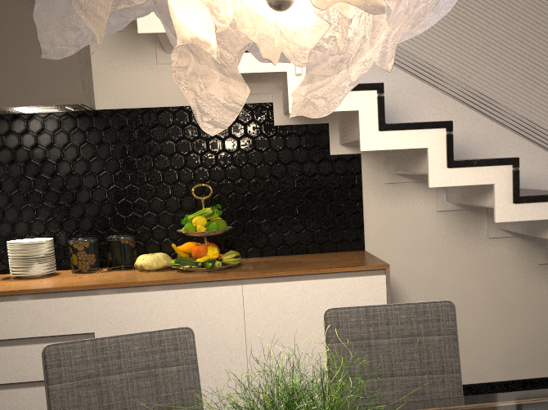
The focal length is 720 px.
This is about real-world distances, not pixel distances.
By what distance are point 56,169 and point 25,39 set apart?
687 mm

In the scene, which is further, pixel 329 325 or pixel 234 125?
pixel 234 125

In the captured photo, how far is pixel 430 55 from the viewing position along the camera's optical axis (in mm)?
3024

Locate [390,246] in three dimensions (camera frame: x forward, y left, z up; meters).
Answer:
(4.02, -0.65, -0.23)

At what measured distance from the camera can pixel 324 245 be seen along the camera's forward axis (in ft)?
13.0

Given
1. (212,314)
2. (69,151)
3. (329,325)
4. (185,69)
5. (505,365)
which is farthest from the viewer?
(505,365)

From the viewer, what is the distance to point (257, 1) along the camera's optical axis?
1.47 meters

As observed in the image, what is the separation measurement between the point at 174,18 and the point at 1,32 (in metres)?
2.33

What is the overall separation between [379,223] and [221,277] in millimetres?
1085

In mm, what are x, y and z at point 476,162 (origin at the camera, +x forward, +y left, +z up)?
(3104, -873, 185)

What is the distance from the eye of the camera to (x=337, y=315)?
228 cm

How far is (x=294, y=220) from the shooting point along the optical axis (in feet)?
13.0

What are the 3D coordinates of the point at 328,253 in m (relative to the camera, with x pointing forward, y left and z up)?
(3.95, -0.30, -0.27)

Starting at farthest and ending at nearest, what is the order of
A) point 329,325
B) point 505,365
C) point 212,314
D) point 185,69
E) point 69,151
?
point 505,365, point 69,151, point 212,314, point 329,325, point 185,69

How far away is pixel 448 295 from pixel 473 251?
11.2 inches

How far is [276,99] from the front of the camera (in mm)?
3911

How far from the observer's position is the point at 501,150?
13.2 ft

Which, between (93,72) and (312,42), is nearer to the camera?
(312,42)

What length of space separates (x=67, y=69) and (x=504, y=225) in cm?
238

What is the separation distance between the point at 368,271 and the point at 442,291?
0.83 metres

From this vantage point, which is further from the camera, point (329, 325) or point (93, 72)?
point (93, 72)

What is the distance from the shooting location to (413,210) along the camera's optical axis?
4.02m

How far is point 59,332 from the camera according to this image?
3.31 meters
